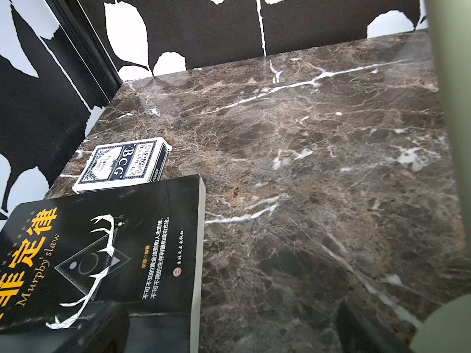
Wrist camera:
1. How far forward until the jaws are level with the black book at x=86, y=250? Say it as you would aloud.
eight centimetres
